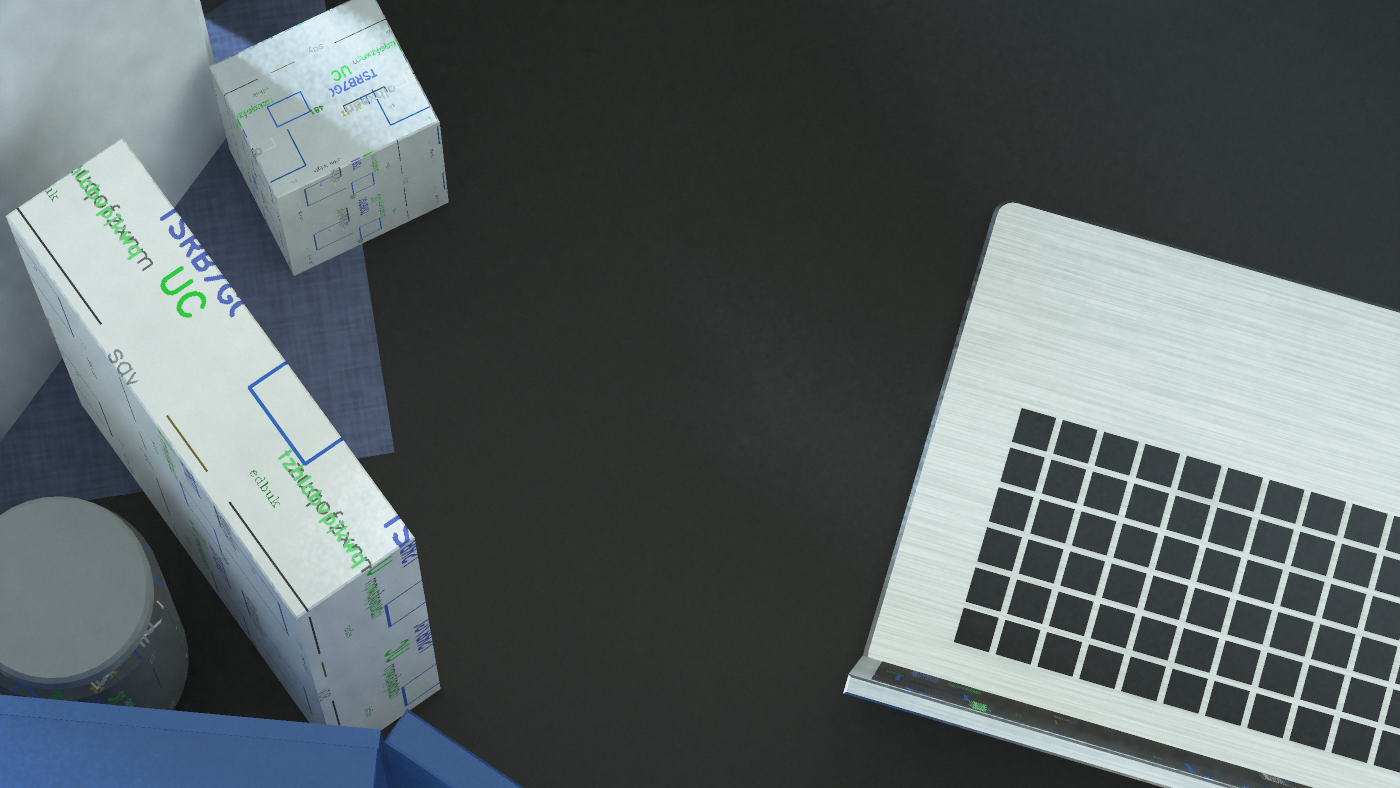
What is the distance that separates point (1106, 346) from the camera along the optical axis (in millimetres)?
2132

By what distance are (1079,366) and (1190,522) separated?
0.086 meters

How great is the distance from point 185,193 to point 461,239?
0.126 metres

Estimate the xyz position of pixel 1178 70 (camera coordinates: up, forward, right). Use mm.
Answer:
(148, 2181, 218)

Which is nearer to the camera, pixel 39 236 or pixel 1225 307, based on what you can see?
pixel 39 236

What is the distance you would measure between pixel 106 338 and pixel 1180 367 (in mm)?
523

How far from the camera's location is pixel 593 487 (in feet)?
6.967

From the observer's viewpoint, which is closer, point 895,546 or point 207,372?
point 207,372

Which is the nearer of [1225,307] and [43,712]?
[43,712]

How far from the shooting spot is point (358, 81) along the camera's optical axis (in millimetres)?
2054

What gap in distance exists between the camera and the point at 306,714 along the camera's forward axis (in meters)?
2.077

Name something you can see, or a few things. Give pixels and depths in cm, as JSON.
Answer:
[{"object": "jar", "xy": [85, 609], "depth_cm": 195.9}]

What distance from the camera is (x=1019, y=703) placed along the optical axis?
2058 millimetres

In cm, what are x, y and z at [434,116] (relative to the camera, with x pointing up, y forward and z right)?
(11.9, 205.0, -11.4)

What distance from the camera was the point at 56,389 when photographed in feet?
6.992

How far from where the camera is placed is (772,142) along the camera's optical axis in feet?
7.115

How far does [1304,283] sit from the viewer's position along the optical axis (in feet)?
7.032

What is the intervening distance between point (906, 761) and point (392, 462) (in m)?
0.264
